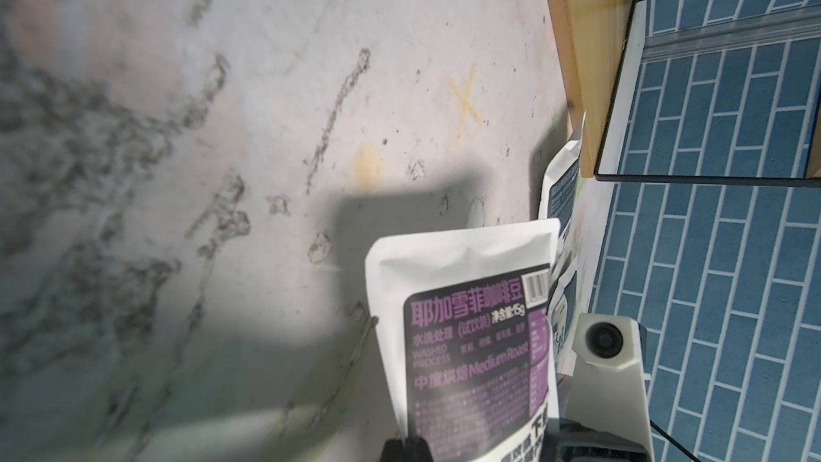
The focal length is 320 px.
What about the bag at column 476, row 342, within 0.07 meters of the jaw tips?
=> yes
